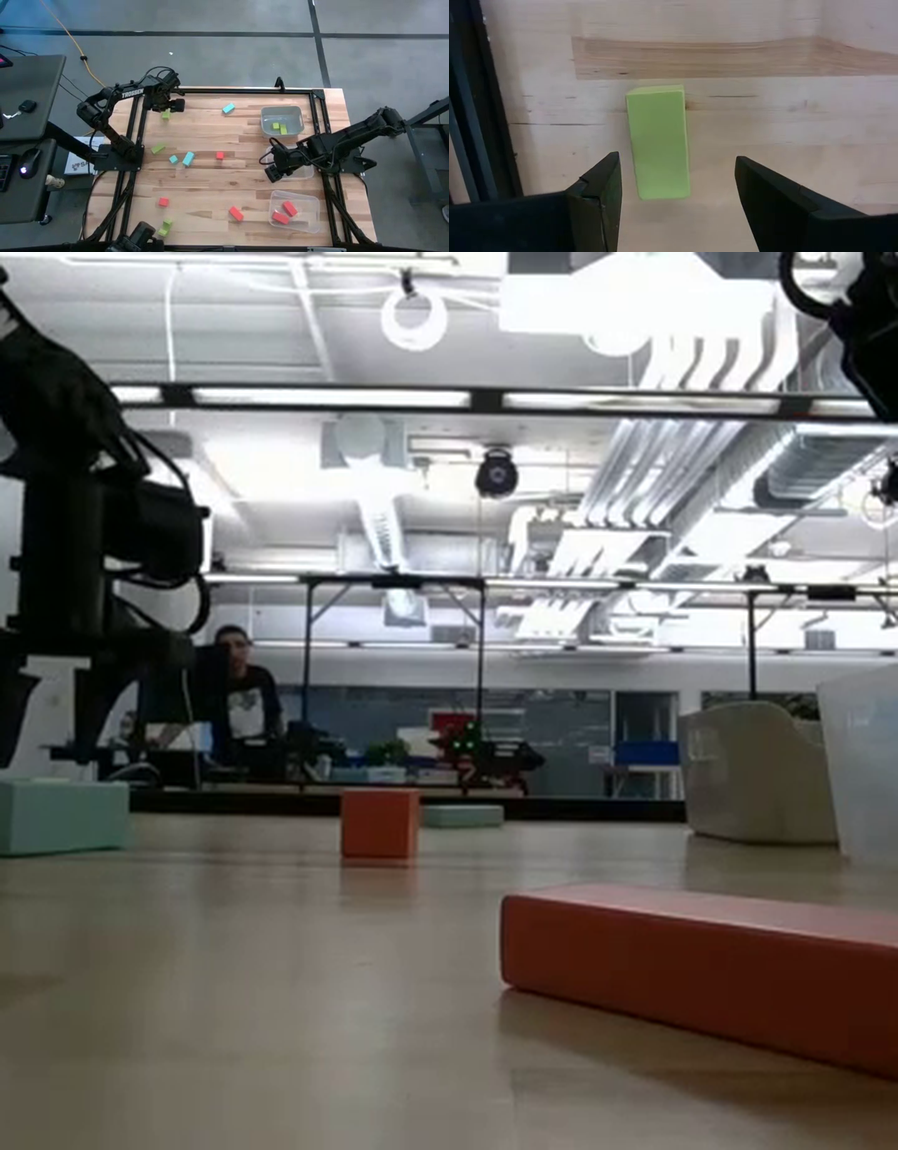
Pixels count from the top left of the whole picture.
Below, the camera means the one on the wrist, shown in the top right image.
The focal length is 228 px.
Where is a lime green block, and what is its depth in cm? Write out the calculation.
Location: (658, 142)
Edge pixels: (632, 144), (687, 140)
Size in the image = √((687 - 632)² + (144 - 140)²) = 55 px
Actual size ≈ 2.9 cm
Depth = focal length · actual size / size in the image = 228 · 2.9 / 55 = 12.0 cm
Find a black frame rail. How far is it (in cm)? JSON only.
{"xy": [478, 105], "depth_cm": 12.7}
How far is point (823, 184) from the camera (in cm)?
14.8
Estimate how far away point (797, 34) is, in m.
0.125
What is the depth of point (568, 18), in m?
0.127
